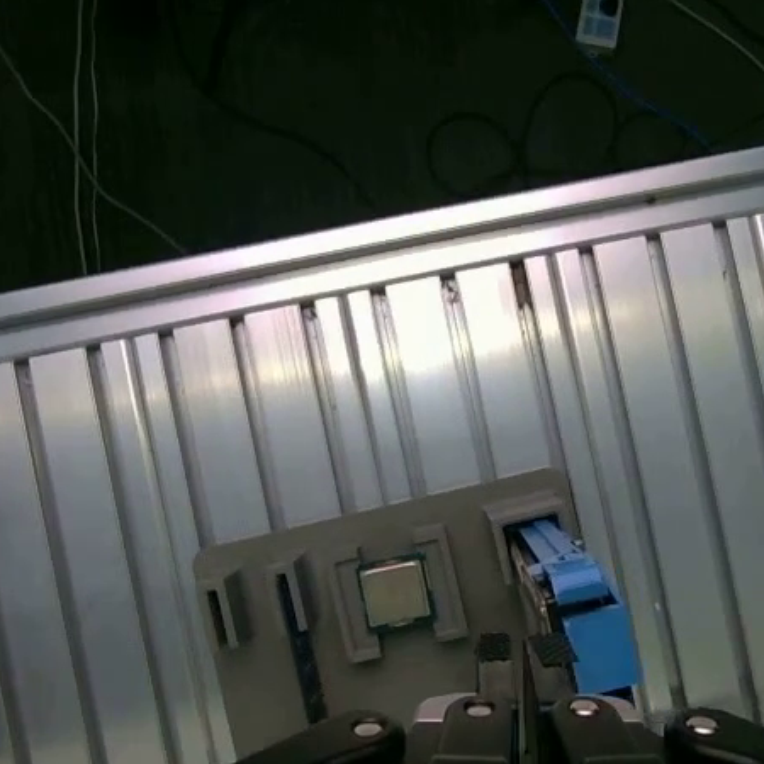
**Question:** If the gripper were lined up over the small square processor chip at (393, 591) but meant to reach the blue bracket at (578, 617), which way should it shift in the image, left or right?
**Answer:** right

**Question:** If someone meant to list the small square processor chip at (393, 591) and the blue bracket at (578, 617) from left to right but mistakenly went right to left, which would they name first, the small square processor chip at (393, 591) or the blue bracket at (578, 617)?
**Answer:** the blue bracket

